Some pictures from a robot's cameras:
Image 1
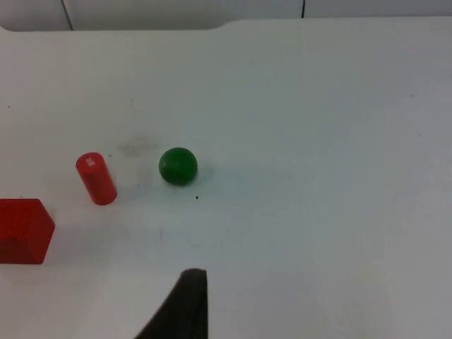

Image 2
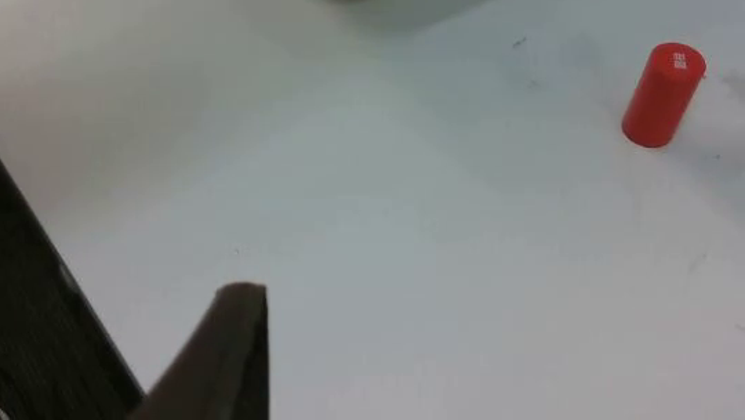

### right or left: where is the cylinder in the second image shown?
right

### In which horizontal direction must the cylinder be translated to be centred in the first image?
right

